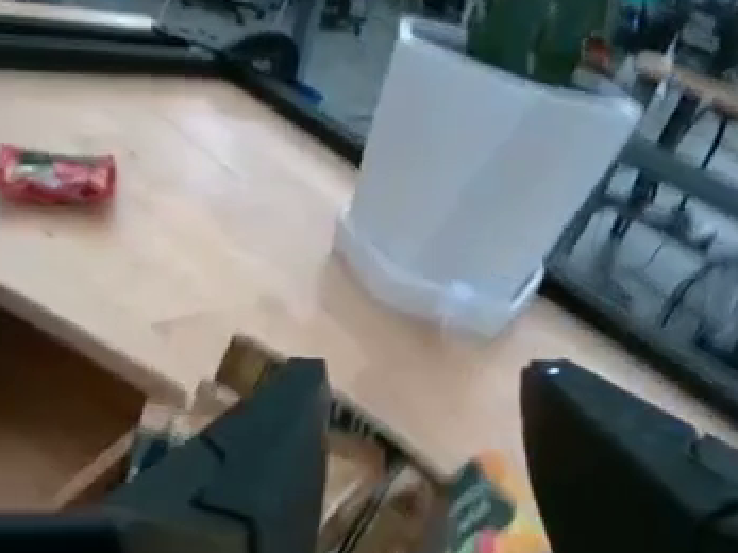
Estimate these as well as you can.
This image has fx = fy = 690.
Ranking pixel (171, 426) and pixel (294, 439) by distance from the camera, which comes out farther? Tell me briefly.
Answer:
The more distant is pixel (171, 426).
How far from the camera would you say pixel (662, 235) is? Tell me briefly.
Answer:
Pixel (662, 235) sits about 2547 millimetres away.
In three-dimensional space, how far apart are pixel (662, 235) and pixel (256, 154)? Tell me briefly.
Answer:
It's about 2343 millimetres.
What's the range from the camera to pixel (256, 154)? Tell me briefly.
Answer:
Roughly 517 millimetres.
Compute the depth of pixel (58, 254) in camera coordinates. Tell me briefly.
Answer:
Estimated at 334 millimetres.
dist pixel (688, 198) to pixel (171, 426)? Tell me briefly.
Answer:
The distance is about 2551 millimetres.
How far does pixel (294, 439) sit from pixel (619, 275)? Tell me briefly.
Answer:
It comes to 2671 millimetres.
